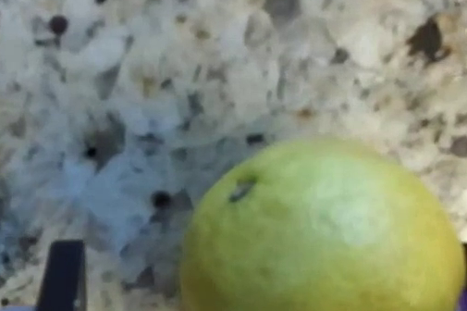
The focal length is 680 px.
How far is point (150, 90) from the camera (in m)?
0.15
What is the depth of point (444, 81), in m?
0.16
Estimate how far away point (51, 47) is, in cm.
15.0
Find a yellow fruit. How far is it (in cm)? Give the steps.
Position in the image: (324, 266)
Edges: (179, 269), (466, 279)
Span in the image = sqrt((466 - 179)^2 + (279 - 269)^2) = 287 px
Actual span: about 5.6 cm
Depth = focal length * actual span / span in the image = 680 * 5.6 / 287 = 13.3 cm
